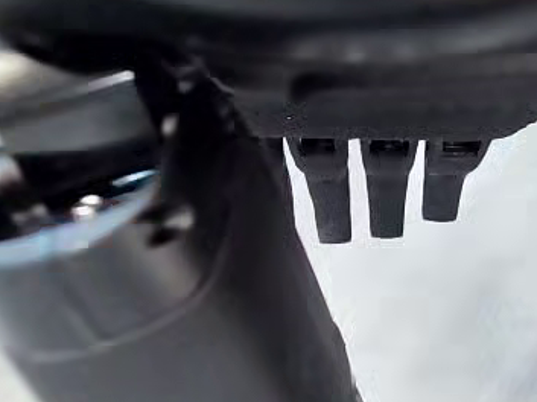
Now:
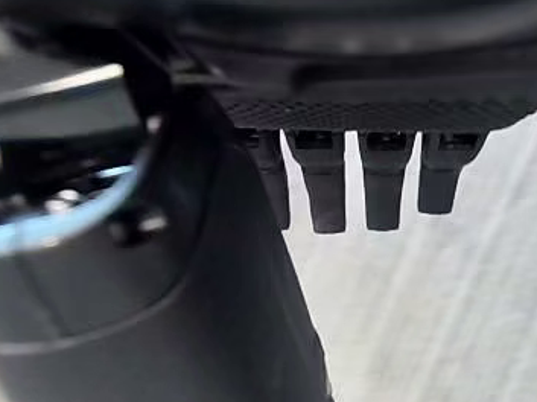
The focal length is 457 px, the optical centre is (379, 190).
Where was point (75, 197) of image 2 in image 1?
moved
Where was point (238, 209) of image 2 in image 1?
on the gripper
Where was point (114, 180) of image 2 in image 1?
moved
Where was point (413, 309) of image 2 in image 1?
hidden
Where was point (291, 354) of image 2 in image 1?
on the gripper
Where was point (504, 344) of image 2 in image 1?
hidden
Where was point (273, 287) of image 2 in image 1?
on the gripper
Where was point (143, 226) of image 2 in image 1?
moved
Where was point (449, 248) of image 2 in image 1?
hidden
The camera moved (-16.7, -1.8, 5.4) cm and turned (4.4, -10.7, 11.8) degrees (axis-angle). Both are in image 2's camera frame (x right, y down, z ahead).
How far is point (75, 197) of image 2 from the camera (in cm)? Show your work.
Same point in image 1: it moved, so can't triangulate
Depth ≈ 5.9 cm
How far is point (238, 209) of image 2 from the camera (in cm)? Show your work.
Same point in image 1: it moves with the camera, so can't triangulate
Depth ≈ 6.7 cm
